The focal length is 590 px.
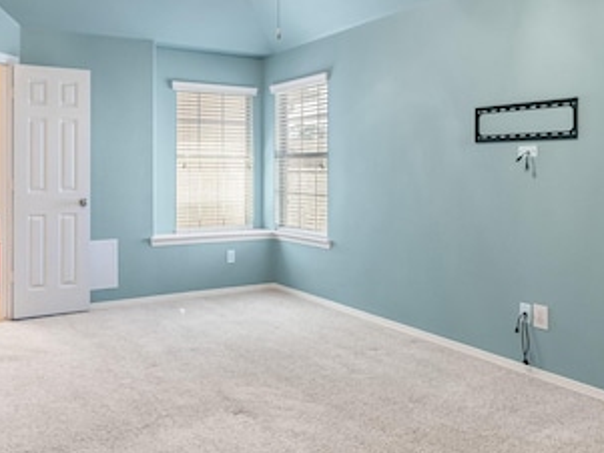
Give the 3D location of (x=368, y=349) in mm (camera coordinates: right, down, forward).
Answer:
(427, 823, 4211)

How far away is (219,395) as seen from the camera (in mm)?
3311

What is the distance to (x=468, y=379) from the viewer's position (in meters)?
3.69

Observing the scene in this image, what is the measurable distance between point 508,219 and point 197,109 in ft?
10.5

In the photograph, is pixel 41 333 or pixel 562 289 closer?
pixel 562 289

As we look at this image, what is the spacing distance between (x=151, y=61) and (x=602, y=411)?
422 centimetres

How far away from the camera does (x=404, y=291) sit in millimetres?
4610

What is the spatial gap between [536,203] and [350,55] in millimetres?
2029

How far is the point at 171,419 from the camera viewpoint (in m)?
2.98

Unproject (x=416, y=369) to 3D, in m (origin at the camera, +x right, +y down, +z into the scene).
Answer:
(0.68, 0.86, 3.84)

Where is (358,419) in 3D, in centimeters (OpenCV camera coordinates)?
(26, 94, 308)

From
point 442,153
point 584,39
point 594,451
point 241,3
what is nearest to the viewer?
point 594,451

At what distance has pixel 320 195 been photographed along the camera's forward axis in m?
5.52

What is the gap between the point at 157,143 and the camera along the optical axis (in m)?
5.57

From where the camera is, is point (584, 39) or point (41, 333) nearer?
point (584, 39)

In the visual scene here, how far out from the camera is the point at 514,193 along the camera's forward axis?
380 centimetres

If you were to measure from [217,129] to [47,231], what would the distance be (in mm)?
2022

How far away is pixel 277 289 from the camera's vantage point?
5982 mm

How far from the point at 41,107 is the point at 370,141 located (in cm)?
271

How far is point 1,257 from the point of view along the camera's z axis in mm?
4611

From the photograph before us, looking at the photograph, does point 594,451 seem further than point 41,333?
No

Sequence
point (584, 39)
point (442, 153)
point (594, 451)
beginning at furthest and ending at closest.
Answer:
1. point (442, 153)
2. point (584, 39)
3. point (594, 451)

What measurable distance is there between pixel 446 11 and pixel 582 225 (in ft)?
5.54
